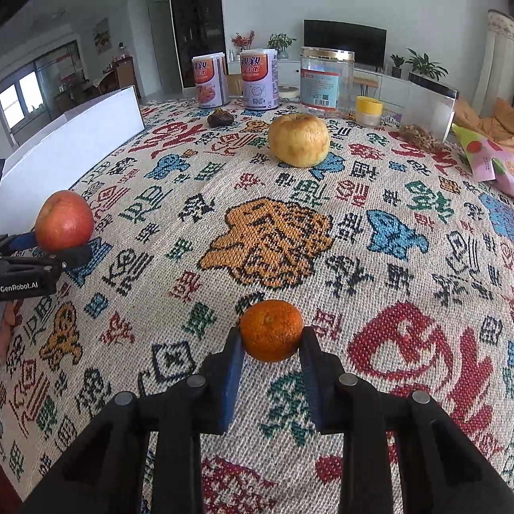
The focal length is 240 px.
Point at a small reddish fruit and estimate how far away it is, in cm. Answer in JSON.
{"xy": [65, 223], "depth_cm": 15.4}
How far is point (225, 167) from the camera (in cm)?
24.3
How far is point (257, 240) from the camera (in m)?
0.18
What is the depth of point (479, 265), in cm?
16.0
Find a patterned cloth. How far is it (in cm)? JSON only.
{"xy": [421, 275], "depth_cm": 15.1}
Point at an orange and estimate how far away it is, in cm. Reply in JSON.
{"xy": [271, 325], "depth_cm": 11.2}
